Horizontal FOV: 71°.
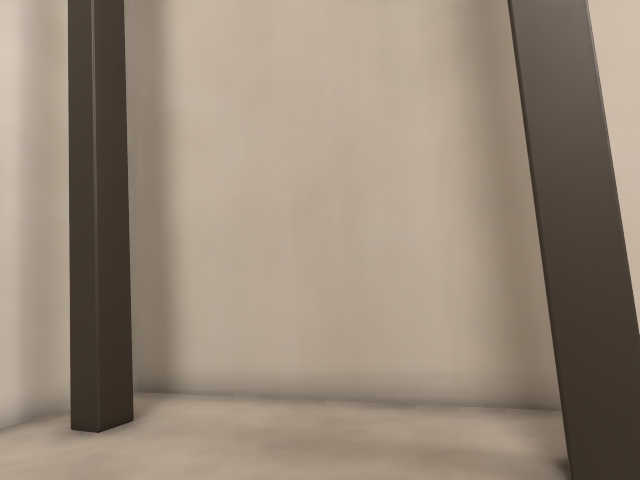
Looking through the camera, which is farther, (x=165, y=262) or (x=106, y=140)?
(x=165, y=262)

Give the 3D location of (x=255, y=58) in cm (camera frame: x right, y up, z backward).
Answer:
(-8.4, 23.7, -58.9)

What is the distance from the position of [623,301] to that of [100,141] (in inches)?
19.12

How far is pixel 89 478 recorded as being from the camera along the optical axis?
1.064 feet

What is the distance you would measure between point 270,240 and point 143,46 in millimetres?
386

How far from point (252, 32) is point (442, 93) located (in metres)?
0.277

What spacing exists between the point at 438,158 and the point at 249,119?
25.5 centimetres

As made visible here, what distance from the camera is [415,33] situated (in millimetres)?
491

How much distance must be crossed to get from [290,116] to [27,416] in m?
0.466

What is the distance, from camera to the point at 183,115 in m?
0.641

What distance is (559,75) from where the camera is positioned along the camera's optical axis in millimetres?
277

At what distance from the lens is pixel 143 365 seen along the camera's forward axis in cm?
64.0

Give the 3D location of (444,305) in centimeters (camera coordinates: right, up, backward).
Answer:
(12.6, -6.6, -45.6)

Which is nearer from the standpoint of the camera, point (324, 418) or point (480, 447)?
point (480, 447)

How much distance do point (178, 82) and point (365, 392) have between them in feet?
1.621

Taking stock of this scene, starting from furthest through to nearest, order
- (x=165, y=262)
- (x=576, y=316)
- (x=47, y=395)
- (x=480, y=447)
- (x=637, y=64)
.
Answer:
(x=165, y=262) > (x=47, y=395) > (x=637, y=64) > (x=480, y=447) > (x=576, y=316)

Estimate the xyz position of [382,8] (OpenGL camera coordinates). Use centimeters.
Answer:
(7.1, 26.3, -51.2)

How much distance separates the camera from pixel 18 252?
53.0cm

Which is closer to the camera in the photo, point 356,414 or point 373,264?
point 356,414

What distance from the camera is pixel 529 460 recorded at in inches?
11.74

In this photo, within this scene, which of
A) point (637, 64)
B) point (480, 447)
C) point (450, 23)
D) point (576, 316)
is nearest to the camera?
point (576, 316)

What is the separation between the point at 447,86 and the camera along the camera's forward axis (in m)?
0.471

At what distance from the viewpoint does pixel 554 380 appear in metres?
0.407
